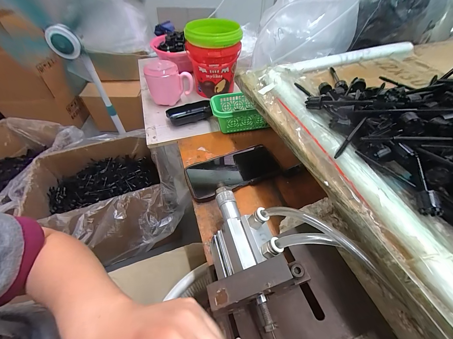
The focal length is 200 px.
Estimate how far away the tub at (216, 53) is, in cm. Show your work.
Opposite edges: (209, 18), (209, 98)
Physical size ≈ 20.8 cm
Apparent size = 98 - 18 = 80 px
Depth = focal length · physical size / apparent size = 200 · 20.8 / 80 = 52.0 cm
